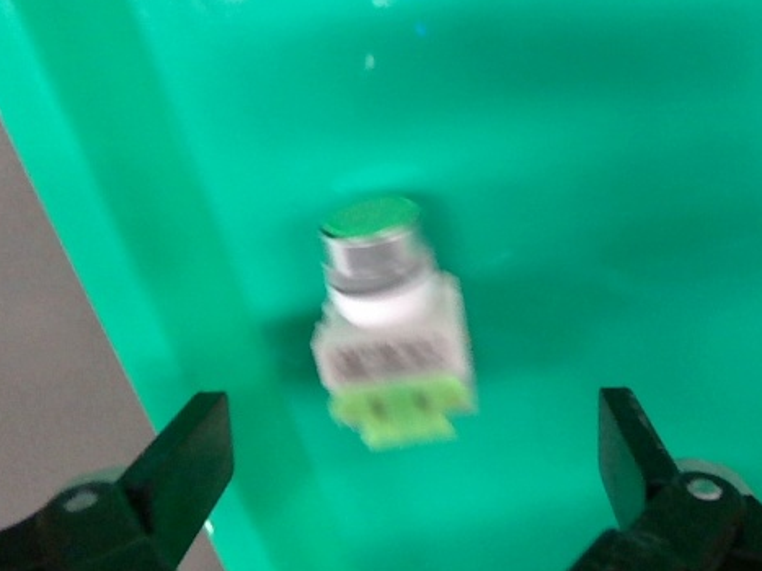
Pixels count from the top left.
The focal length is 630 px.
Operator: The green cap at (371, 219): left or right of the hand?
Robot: In this image, the green cap at (371, 219) sits on the gripper's left.
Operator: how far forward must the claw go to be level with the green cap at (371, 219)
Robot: Moving straight along its axis, the tool tip reaches the level of the green cap at (371, 219) after 0.8 cm.
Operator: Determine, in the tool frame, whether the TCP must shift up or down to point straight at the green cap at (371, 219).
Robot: In the gripper frame, pointing straight at the green cap at (371, 219) requires the gripper to move up.
